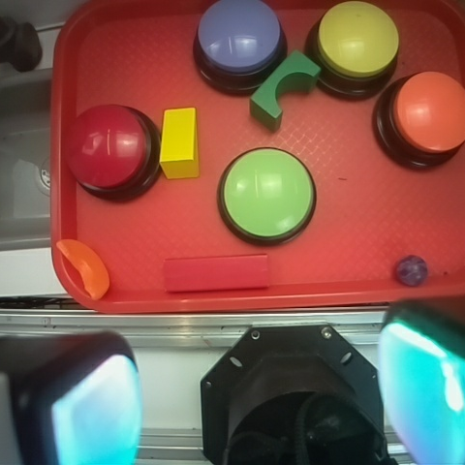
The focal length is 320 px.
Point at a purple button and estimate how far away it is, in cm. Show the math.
Pixel: (240, 37)
Endpoints: (194, 46), (286, 46)
Apparent size = 286 - 194 = 92 px
Real size ≈ 8.1 cm
Distance = focal length * real size / apparent size = 320 * 8.1 / 92 = 28.2 cm
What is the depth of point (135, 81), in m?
0.301
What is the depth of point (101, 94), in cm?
30.0
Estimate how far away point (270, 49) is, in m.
0.267
